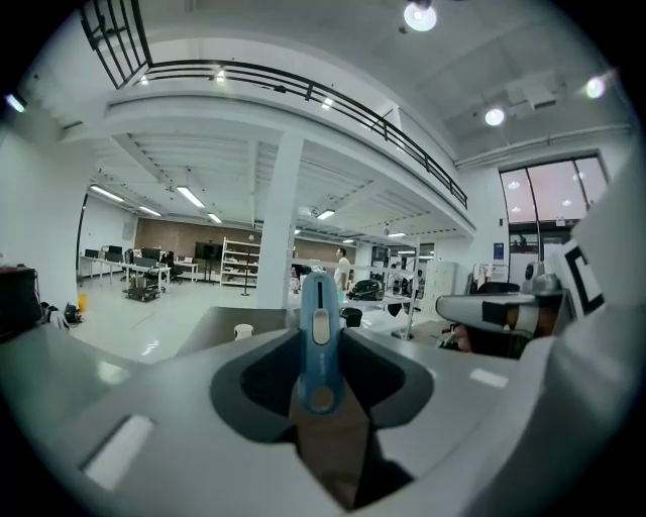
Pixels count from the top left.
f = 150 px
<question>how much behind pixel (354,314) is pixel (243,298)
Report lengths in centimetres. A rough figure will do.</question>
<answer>Around 229 cm.</answer>
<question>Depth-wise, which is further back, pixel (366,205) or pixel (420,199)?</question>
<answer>Pixel (366,205).</answer>
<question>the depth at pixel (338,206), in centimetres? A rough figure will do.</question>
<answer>Around 326 cm.</answer>
